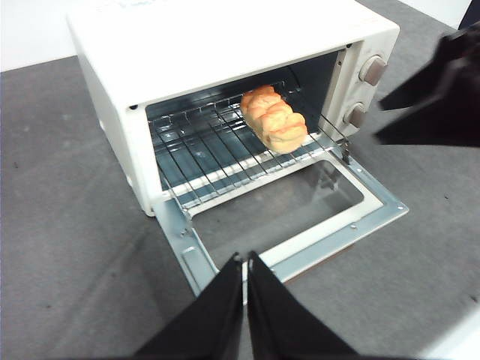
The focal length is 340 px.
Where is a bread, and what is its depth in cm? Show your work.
Pixel: (274, 118)
Endpoints: (256, 136), (288, 104)
Apparent size = √((288 − 256)² + (136 − 104)²) = 45 px
Actual size ≈ 5.8 cm
Depth = focal length × actual size / apparent size = 340 × 5.8 / 45 = 43.8 cm
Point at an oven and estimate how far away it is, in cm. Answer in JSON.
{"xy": [224, 45], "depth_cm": 36.6}
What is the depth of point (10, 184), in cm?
48.1
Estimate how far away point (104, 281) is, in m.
0.398
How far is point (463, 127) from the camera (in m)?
0.236
